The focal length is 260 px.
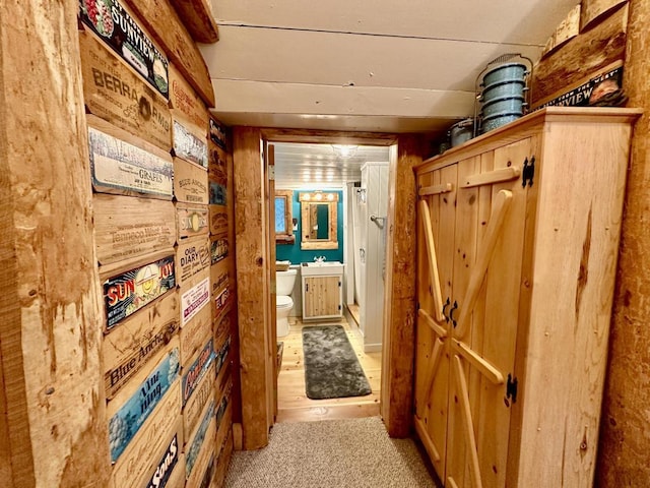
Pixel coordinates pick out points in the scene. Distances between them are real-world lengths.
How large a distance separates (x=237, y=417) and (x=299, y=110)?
6.53ft

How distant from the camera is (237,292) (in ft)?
5.48

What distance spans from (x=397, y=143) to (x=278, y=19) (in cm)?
97

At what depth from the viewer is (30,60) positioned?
393mm

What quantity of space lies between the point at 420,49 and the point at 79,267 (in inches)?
57.0

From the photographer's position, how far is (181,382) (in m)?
0.98

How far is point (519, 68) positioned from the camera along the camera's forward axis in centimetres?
108

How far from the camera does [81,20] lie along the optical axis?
55cm

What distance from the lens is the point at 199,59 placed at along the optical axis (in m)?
1.12

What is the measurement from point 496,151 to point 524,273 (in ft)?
1.54

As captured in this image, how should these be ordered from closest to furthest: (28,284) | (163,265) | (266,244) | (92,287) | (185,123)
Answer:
(28,284) < (92,287) < (163,265) < (185,123) < (266,244)

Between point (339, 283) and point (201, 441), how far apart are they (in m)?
3.02

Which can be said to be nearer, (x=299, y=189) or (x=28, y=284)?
(x=28, y=284)

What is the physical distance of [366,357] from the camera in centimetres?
304

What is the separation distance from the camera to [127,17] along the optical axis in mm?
691

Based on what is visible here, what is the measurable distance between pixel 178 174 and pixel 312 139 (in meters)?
0.96

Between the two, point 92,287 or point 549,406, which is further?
point 549,406

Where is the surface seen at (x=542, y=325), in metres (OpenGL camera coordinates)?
(0.72, -0.27, -0.86)

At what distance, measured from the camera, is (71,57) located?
0.47m

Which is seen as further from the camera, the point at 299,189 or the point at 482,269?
the point at 299,189

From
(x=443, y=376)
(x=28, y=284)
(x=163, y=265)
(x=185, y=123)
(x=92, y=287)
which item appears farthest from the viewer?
(x=443, y=376)

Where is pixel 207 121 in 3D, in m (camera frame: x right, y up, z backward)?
(-0.58, 0.61, -1.29)

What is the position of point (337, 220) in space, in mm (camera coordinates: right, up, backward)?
(220, 414, -4496)
